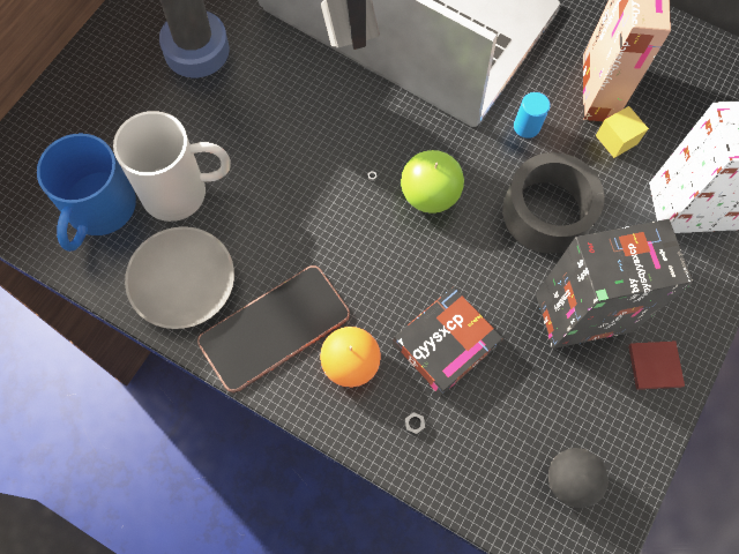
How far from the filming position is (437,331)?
812 mm

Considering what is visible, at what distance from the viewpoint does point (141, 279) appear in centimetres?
84.2

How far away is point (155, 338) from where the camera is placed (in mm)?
830

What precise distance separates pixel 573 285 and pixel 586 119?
0.29 m

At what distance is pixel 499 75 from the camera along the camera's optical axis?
37.12 inches

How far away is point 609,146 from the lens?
91.8 centimetres

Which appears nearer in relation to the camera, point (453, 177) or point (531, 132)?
point (453, 177)

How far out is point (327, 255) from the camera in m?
0.87

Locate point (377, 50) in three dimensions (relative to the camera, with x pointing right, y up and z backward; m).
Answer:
(0.009, 0.260, -0.893)

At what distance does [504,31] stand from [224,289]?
0.47 m

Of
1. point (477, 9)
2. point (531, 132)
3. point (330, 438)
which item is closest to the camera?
point (330, 438)

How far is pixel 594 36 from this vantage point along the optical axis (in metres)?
0.92

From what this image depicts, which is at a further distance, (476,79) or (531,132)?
(531,132)

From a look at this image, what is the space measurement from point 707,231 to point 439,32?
1.259 ft

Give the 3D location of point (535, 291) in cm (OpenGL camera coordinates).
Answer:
(18.2, -1.6, -86.1)

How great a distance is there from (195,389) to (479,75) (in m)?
1.13

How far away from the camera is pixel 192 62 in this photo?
2.998 ft
